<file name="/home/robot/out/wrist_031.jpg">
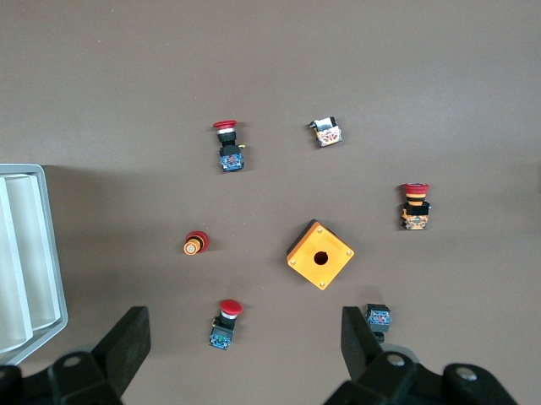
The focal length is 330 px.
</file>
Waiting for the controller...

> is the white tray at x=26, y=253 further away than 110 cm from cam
no
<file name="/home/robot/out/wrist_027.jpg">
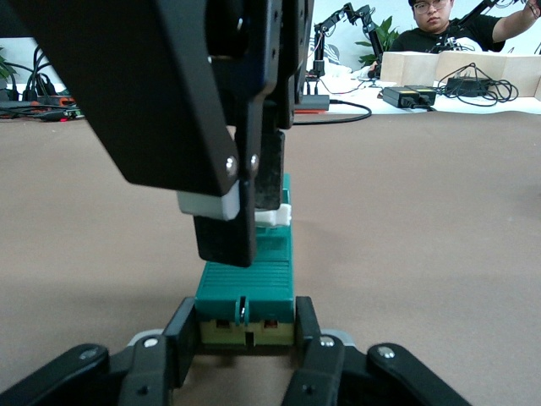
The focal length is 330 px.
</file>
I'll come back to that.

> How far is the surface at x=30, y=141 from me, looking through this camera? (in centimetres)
about 48.4 cm
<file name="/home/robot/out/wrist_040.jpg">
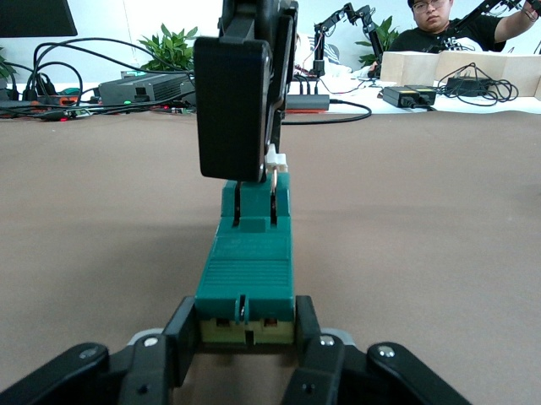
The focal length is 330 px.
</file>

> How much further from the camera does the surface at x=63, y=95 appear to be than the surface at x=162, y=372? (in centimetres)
about 68.8 cm
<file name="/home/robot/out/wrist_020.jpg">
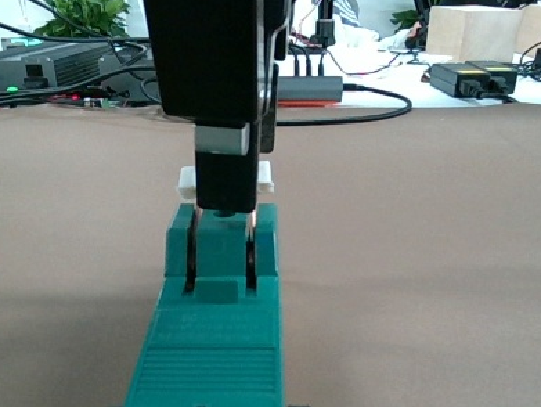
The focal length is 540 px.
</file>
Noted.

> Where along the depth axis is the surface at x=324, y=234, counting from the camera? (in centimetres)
about 30.7 cm
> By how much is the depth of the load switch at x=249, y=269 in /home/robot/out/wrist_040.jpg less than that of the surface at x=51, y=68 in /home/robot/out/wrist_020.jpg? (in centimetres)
53.1 cm
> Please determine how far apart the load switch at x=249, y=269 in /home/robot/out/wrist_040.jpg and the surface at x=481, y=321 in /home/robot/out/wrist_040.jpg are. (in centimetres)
about 11.8 cm
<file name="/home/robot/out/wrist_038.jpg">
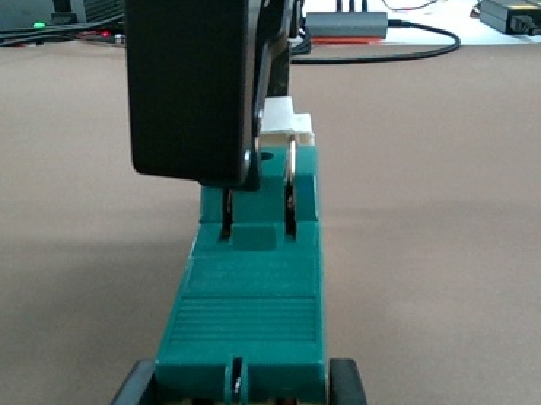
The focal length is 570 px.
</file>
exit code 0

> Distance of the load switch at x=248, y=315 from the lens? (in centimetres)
about 15.5 cm
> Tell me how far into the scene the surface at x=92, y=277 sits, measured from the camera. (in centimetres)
about 22.9 cm
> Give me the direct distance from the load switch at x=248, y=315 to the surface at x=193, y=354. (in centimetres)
about 2.0 cm
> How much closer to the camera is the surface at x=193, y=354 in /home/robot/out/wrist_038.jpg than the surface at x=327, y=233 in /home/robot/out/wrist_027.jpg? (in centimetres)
9.8 cm
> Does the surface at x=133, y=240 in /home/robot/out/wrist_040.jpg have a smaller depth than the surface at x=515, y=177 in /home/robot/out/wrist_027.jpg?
yes
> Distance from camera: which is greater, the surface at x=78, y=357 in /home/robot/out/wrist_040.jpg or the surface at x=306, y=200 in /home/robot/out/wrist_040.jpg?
the surface at x=306, y=200 in /home/robot/out/wrist_040.jpg
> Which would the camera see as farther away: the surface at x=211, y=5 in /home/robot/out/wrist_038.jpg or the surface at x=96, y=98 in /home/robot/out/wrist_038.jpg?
the surface at x=96, y=98 in /home/robot/out/wrist_038.jpg
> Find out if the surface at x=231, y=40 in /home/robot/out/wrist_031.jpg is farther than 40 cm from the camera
yes
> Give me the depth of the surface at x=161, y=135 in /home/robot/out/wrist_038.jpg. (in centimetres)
about 14.3 cm
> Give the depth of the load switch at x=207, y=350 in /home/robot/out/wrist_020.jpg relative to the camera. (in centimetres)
about 15.6 cm
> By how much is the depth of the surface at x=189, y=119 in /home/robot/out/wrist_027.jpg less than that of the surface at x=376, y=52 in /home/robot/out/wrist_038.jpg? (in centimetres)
49.5 cm
